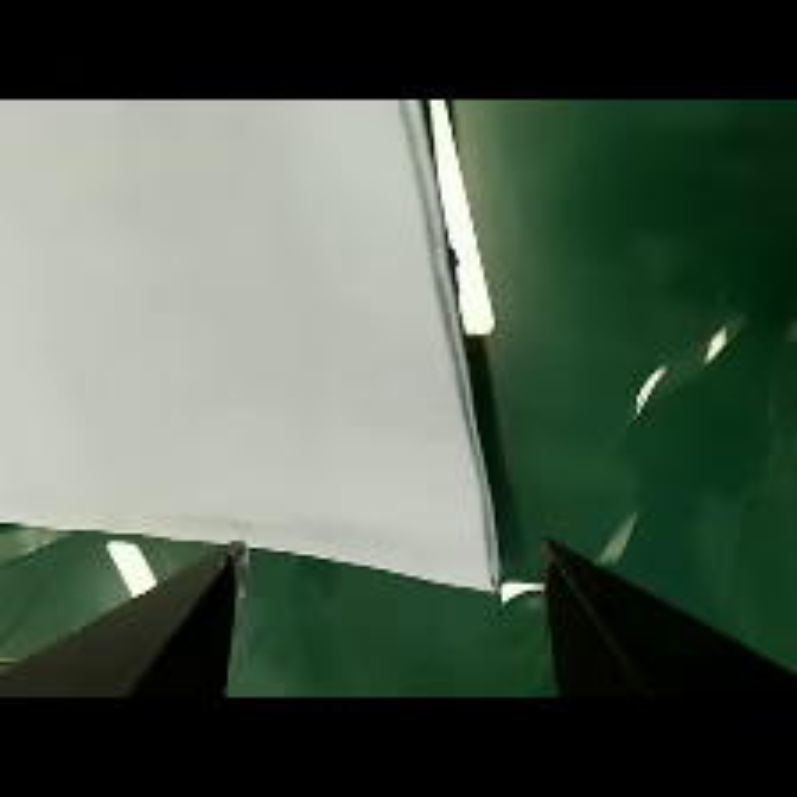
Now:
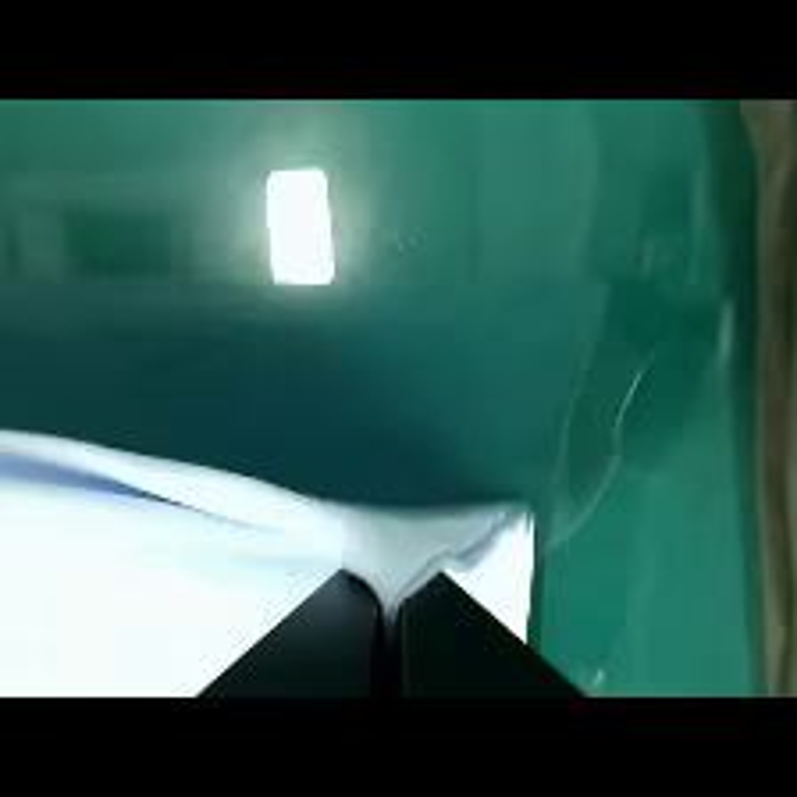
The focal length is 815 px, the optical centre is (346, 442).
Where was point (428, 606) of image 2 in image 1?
on the gripper
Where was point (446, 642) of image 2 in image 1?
on the gripper
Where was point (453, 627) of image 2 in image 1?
on the gripper
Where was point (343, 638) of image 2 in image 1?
on the gripper
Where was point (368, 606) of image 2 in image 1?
on the gripper
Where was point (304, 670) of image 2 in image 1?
on the gripper
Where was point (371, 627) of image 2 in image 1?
on the gripper
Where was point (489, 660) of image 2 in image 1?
on the gripper
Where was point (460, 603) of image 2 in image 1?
on the gripper
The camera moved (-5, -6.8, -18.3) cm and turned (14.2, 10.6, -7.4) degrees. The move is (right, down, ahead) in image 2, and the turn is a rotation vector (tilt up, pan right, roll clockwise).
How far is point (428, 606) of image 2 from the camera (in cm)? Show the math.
Match in image 1: it moves with the camera, so can't triangulate
Depth by eye ~ 13.6 cm
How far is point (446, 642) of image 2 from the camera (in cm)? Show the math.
Match in image 1: it moves with the camera, so can't triangulate
Depth by eye ~ 12.3 cm
